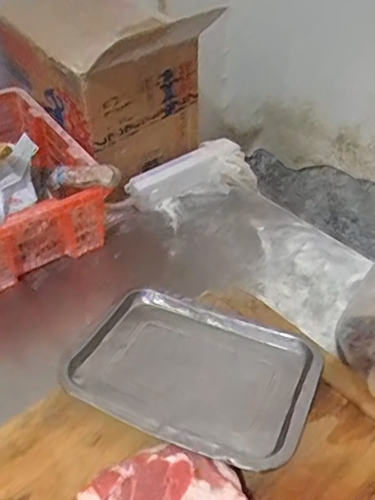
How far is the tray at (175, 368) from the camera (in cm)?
58.7
